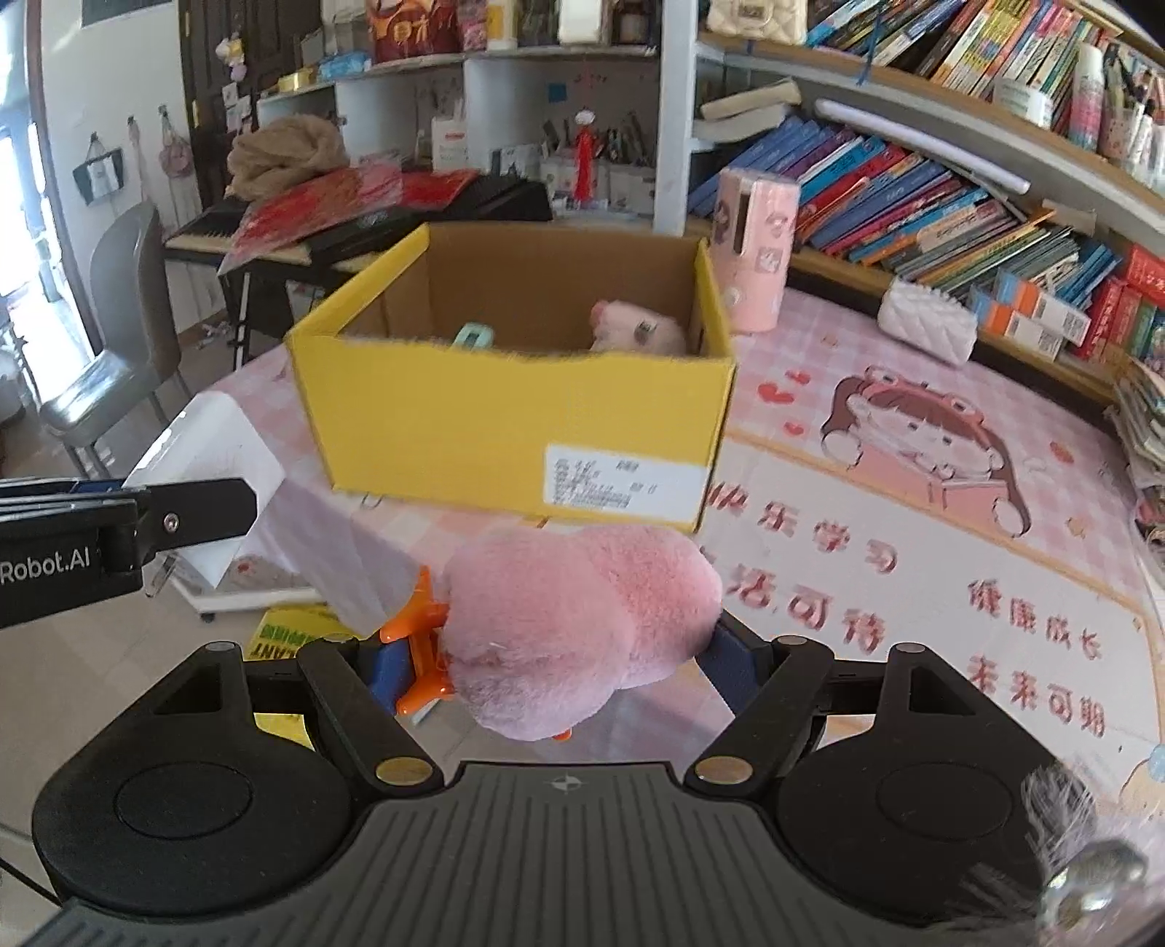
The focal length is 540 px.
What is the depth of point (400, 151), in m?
1.121
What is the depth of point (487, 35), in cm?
69.2
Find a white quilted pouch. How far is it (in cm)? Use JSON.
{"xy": [925, 328], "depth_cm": 50.8}
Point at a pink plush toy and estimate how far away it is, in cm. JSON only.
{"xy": [576, 620], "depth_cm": 9.9}
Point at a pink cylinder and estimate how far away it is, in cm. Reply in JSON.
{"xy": [754, 252], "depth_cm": 47.0}
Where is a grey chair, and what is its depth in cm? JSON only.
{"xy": [117, 343], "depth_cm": 117.3}
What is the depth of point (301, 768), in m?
0.053
